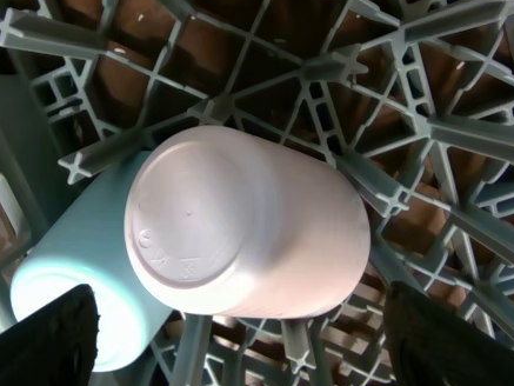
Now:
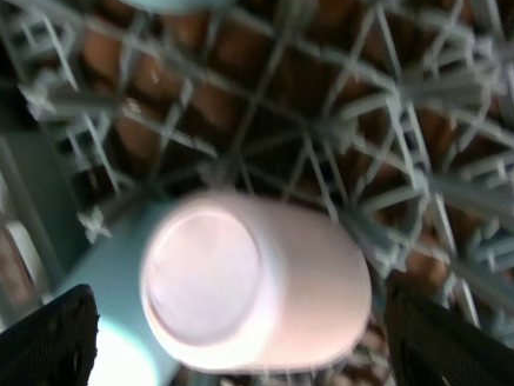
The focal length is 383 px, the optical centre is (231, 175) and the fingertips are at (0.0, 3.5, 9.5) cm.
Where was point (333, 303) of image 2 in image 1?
[331, 249]
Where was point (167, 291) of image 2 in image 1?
[151, 230]
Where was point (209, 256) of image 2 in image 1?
[196, 192]
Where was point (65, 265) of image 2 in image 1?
[49, 217]
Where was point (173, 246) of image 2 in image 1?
[157, 181]
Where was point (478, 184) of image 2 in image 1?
[485, 124]
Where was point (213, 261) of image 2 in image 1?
[200, 198]
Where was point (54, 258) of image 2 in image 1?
[37, 209]
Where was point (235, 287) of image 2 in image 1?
[225, 226]
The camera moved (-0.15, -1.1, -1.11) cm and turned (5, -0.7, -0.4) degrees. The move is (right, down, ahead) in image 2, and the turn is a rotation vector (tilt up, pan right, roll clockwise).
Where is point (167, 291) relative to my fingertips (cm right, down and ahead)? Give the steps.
In image 1: (151, 230)
Lens distortion: small
Corrected for the turn = (151, 230) rotated by (-5, 0.7, 0.4) degrees = (154, 264)
Parallax in y = 264 - 291 = -27 px
Pixels from centre = 264 - 175 = 89 px
Depth = (focal length * move down - pixels from centre * move ahead) / parallax = (383 * (-1.1) - 89 * (-1.11)) / (-27) = (-421.3 - (-98.79)) / (-27) = -322.51 / (-27) = 11.9 cm
Right of the camera = (x - centre x) * depth / focal length = (167 - 231) * 11.9 / 383 = -2.0 cm
Down from the camera = (y - centre y) * depth / focal length = (291 - 175) * 11.9 / 383 = 3.6 cm
Offset = (right, down, depth) - fingertips = (-2.0, 3.6, 11.9) - (0.0, 3.5, 9.5) = (-2.0, 0.1, 2.4) cm
Between the fingers? no
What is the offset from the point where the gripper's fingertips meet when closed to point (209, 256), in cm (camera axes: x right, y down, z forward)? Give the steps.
In image 1: (196, 192)
Lens distortion: small
Corrected for the turn = (196, 192) rotated by (-5, 0.7, 0.4) degrees = (200, 225)
Parallax in y = 225 - 256 = -31 px
Pixels from centre = 225 - 175 = 50 px
Depth = (focal length * move down - pixels from centre * move ahead) / parallax = (383 * (-1.1) - 50 * (-1.11)) / (-31) = (-421.3 - (-55.5)) / (-31) = -365.8 / (-31) = 11.8 cm
Right of the camera = (x - centre x) * depth / focal length = (209 - 231) * 11.8 / 383 = -0.7 cm
Down from the camera = (y - centre y) * depth / focal length = (256 - 175) * 11.8 / 383 = 2.5 cm
Offset = (right, down, depth) - fingertips = (-0.7, 2.5, 11.8) - (0.0, 3.5, 9.5) = (-0.7, -1.0, 2.3) cm
Between the fingers? no
